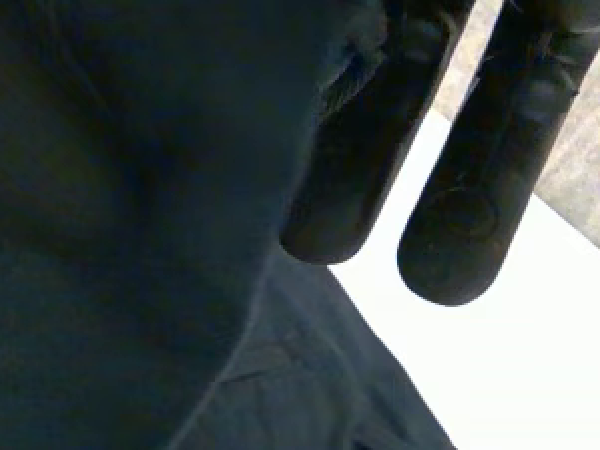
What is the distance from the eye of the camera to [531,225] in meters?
0.62

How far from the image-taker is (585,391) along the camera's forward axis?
0.43 meters

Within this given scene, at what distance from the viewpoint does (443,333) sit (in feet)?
1.33

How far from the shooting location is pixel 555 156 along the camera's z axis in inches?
26.49
